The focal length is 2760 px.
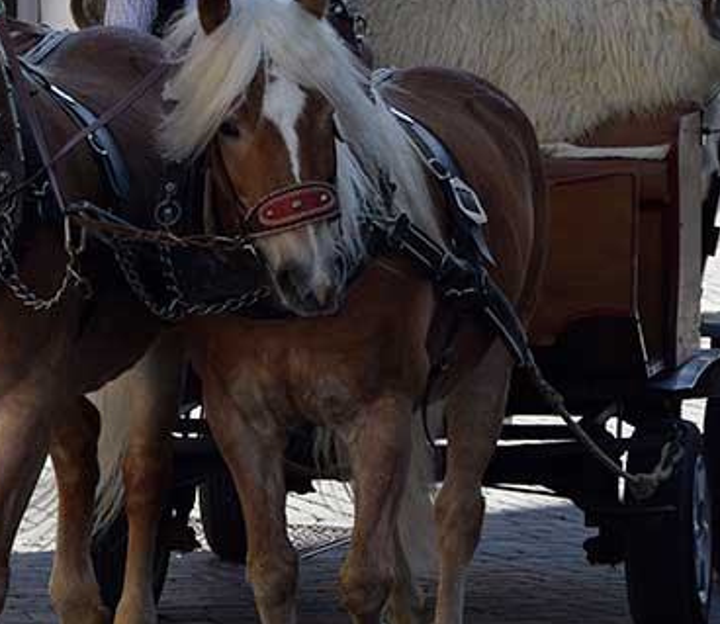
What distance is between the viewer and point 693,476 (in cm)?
794

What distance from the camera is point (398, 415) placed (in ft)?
21.1

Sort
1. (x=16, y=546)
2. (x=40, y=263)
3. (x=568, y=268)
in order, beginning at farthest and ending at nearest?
1. (x=16, y=546)
2. (x=568, y=268)
3. (x=40, y=263)

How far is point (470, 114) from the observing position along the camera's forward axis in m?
7.50

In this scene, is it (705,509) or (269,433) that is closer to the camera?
(269,433)

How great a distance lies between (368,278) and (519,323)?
2.61 ft

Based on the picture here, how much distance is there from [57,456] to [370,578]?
1.23 metres

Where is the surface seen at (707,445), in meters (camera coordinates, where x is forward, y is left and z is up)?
(8.87, -1.11, -0.43)

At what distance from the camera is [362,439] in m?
6.42

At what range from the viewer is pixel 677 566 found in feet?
25.7

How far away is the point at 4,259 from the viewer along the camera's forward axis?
19.8 ft

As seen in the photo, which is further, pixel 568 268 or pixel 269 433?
pixel 568 268

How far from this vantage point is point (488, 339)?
23.0ft

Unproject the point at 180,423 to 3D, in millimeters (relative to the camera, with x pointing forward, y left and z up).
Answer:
(8087, 526, -328)

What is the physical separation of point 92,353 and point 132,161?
0.51 m

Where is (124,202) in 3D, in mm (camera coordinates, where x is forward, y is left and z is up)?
(6571, 563, 262)

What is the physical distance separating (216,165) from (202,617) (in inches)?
100

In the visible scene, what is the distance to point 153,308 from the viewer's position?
646 centimetres

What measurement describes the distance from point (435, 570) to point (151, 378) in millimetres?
932

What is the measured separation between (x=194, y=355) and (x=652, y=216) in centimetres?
204

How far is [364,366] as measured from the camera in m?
6.38

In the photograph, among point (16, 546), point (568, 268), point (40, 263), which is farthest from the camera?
point (16, 546)

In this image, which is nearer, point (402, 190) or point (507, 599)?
point (402, 190)
